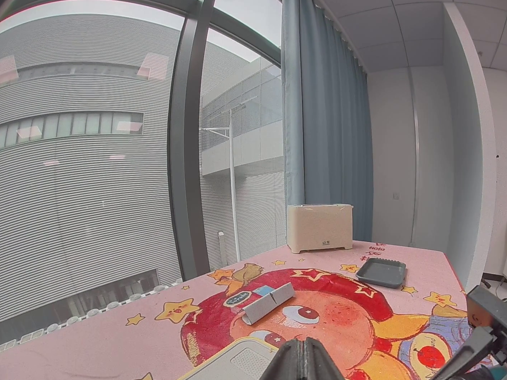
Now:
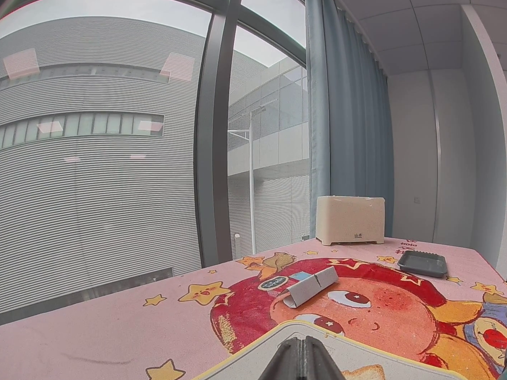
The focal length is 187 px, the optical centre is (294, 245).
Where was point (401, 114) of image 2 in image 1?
[380, 111]
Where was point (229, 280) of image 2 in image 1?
[199, 297]
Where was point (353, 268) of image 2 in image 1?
[313, 280]
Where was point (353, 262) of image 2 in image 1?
[315, 273]
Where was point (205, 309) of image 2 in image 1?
[177, 327]
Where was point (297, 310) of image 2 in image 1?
[252, 327]
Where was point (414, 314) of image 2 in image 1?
[356, 329]
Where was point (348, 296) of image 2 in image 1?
[300, 311]
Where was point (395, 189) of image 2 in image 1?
[373, 185]
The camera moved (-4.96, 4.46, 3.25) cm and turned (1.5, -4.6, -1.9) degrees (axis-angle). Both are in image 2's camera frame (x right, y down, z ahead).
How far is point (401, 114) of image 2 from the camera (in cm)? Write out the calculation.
In image 1: (380, 111)
Lens distortion: too large to triangulate
Depth ≈ 208.2 cm
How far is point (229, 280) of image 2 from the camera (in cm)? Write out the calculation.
In image 1: (199, 297)
Lens distortion: too large to triangulate
Depth ≈ 32.8 cm
